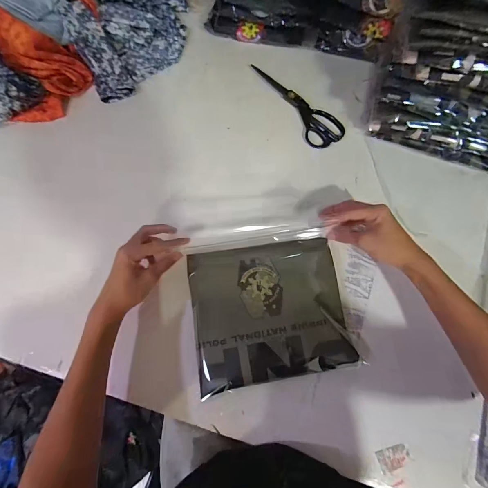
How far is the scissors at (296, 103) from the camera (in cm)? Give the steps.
Opposite edges: (251, 68), (345, 128)
True size across the line of sight ~ 22.1 cm
Size in pixels = sqrt((345 - 251)**2 + (128 - 68)**2) = 112 px
Focal length ~ 290 px
Depth = focal length * true size / size in pixels = 290 * 22.1 / 112 = 57.2 cm
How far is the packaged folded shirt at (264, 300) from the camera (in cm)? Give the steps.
Opposite edges: (193, 319), (338, 285)
True size across the line of sight ~ 23.1 cm
Size in pixels = sqrt((338 - 193)**2 + (319 - 285)**2) = 149 px
Depth = focal length * true size / size in pixels = 290 * 23.1 / 149 = 45.0 cm
